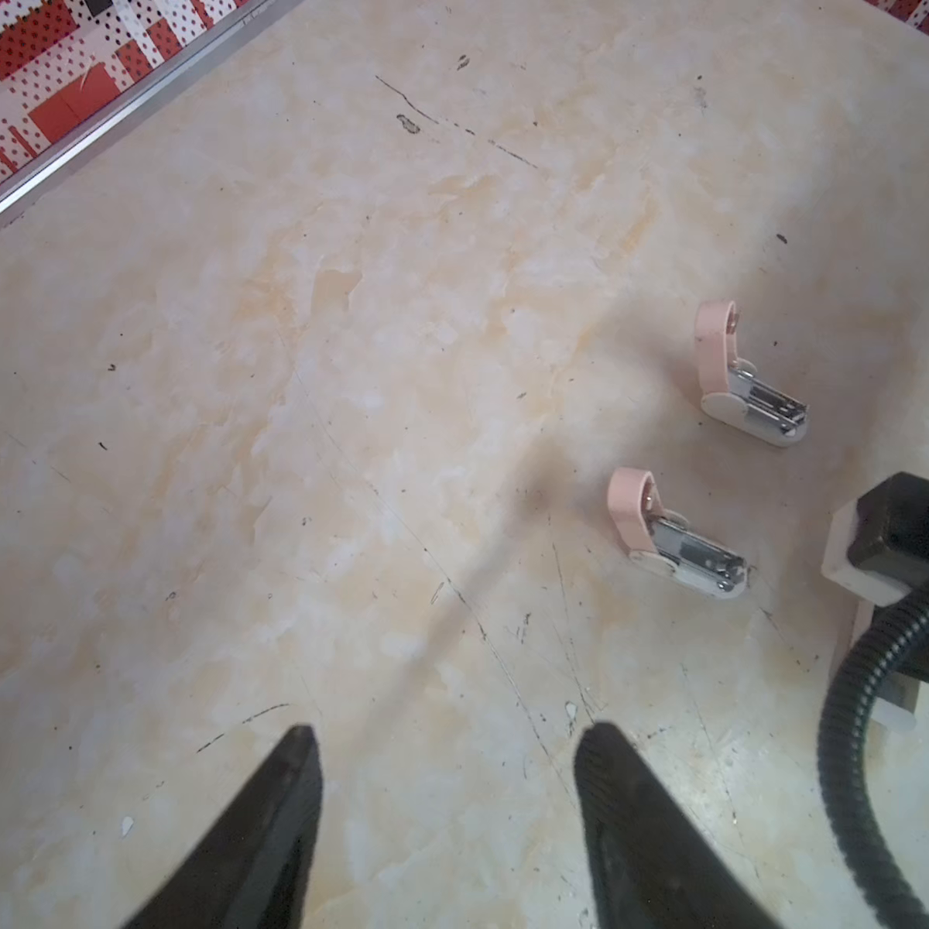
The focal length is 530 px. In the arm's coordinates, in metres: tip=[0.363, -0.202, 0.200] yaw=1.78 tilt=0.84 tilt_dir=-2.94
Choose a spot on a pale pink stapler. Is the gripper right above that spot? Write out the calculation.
Pale pink stapler: at (747, 404)
Where the gripper would land: (440, 708)
Gap right in the image ≈ 0.183 m
Gap up in the image ≈ 0.155 m
Image right, in the arm's axes = (cos(yaw), sin(yaw)) = (cos(1.78), sin(1.78)) = (-0.208, 0.978)
Image up, in the arm's axes = (-sin(yaw), cos(yaw)) = (-0.978, -0.208)
Move = gap right · image right + gap up · image up = 0.183 · (-0.208, 0.978) + 0.155 · (-0.978, -0.208) = (-0.190, 0.147) m
Goal = tip + move = (0.363, -0.202) + (-0.190, 0.147) = (0.173, -0.055) m
Distance to move = √((-0.190)² + 0.147²) = 0.240 m
Lined up (within 0.02 m)? 0.240 ≥ 0.02, so no
